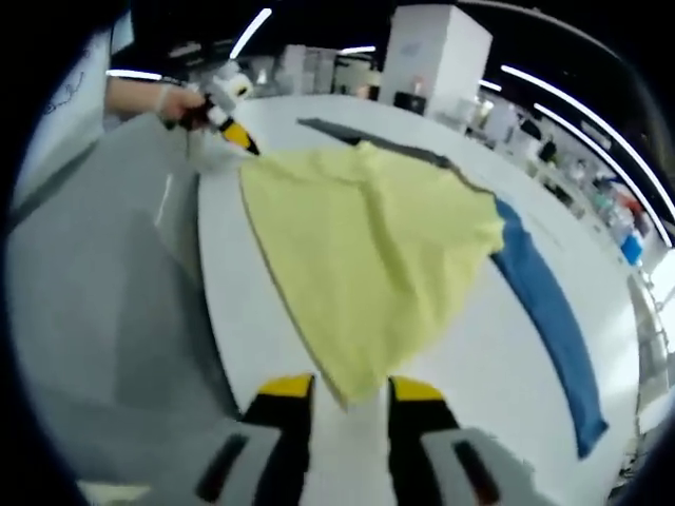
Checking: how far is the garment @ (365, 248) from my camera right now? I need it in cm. Around 20.5 cm.
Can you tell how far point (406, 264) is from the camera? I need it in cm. Around 19.3 cm.
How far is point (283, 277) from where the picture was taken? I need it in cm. Around 17.3 cm.
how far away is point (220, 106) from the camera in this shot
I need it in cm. Around 26.0 cm.
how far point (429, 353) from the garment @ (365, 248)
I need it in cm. Around 11.0 cm.
